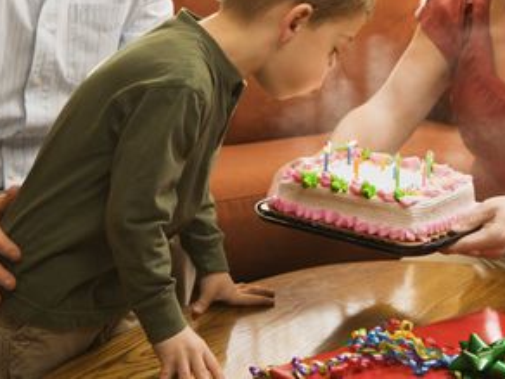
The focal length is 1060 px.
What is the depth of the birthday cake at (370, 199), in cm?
175.6
